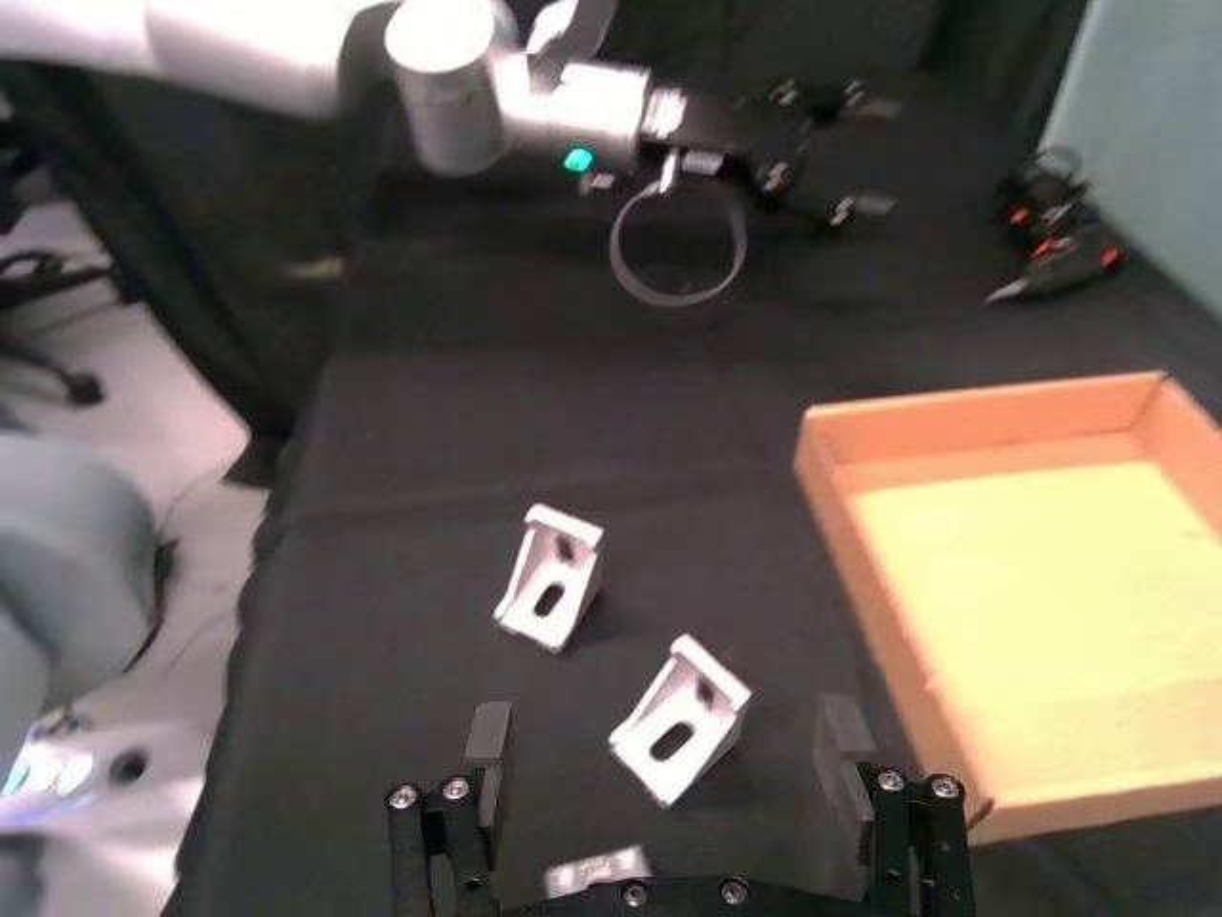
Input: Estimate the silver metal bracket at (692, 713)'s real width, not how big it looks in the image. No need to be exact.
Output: 4 cm
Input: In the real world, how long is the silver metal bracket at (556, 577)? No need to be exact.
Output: 6 cm
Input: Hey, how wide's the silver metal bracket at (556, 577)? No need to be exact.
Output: 4 cm
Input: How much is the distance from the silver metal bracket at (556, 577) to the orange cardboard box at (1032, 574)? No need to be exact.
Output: 23 cm
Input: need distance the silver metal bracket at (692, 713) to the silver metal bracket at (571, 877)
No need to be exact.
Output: 8 cm
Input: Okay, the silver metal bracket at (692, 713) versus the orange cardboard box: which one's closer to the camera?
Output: The silver metal bracket
